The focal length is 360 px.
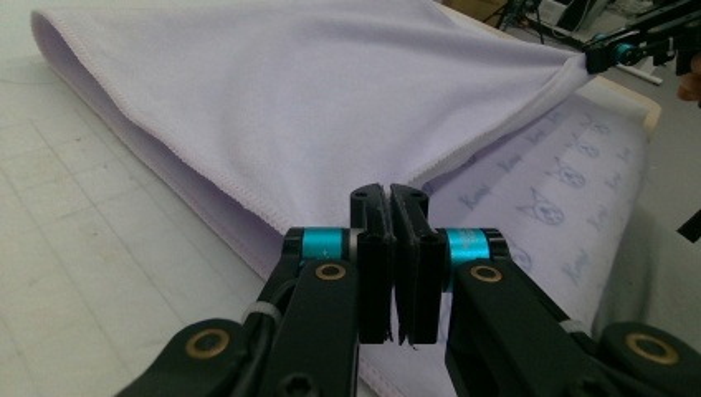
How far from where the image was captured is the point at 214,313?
0.13 metres

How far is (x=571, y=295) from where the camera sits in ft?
0.56

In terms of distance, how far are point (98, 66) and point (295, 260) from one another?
0.18m

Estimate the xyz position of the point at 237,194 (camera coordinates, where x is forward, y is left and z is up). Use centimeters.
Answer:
(13.5, 4.3, 0.2)

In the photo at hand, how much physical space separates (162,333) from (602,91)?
461 mm

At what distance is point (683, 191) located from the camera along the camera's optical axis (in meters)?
1.59

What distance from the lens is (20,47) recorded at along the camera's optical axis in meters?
0.22

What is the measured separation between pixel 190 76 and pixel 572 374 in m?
0.22

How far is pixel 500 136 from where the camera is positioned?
0.814ft

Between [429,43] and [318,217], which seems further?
[429,43]

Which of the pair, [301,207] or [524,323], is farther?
[301,207]

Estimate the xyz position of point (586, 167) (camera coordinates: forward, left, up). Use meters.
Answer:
(0.257, -0.170, 0.022)

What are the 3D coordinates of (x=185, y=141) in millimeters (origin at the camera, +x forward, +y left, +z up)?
(164, 76, 26)

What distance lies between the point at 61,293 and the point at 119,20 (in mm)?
170

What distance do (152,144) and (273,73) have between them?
3.51 inches

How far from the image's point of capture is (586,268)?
7.33 inches

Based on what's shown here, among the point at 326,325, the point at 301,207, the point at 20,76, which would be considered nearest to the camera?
the point at 326,325

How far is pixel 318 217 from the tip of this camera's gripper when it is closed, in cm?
5.1

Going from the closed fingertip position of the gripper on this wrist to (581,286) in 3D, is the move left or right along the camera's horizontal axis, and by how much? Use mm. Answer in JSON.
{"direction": "right", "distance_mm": 105}

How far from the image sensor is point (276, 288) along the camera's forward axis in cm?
7.2

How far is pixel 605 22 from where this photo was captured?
2.93 m

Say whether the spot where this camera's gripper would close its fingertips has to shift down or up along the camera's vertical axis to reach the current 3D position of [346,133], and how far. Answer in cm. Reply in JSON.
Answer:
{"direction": "up", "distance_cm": 4.5}

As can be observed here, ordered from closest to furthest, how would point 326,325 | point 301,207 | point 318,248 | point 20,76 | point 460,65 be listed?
1. point 326,325
2. point 318,248
3. point 301,207
4. point 20,76
5. point 460,65

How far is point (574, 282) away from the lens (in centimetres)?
17.7

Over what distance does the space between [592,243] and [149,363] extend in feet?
0.72

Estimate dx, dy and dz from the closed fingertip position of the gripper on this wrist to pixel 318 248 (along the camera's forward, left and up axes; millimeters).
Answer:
(-32, 17, -4)

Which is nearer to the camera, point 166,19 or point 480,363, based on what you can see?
point 480,363
